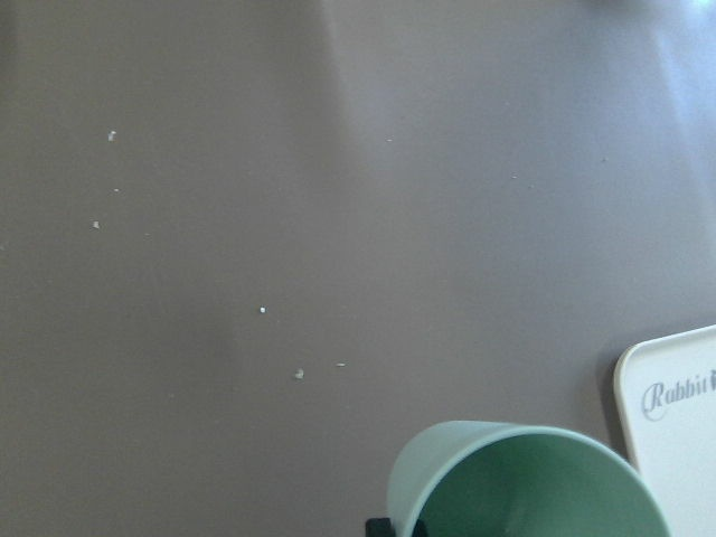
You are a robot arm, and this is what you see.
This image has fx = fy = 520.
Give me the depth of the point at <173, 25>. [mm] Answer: Approximately 356 millimetres.
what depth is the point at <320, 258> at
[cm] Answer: I'd estimate 35.4 centimetres.
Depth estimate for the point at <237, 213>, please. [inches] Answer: About 13.5 inches.
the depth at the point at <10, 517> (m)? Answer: The point at <10, 517> sits about 0.272 metres away.
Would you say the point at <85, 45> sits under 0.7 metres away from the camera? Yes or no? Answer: yes
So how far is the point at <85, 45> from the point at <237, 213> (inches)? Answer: 5.7 inches
